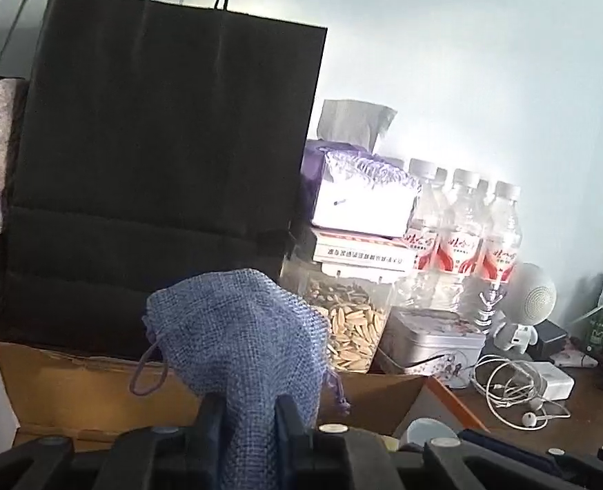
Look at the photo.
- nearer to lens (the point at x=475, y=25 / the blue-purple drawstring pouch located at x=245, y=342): The blue-purple drawstring pouch located at x=245, y=342.
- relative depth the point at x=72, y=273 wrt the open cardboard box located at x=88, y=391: 126 mm.
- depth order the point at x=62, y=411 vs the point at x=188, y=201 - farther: The point at x=188, y=201.
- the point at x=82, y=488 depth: 81 mm.
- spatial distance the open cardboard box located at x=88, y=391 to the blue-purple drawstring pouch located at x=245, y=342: 221 mm.
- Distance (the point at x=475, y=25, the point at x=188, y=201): 418 mm.
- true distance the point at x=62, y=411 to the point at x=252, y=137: 273 mm.
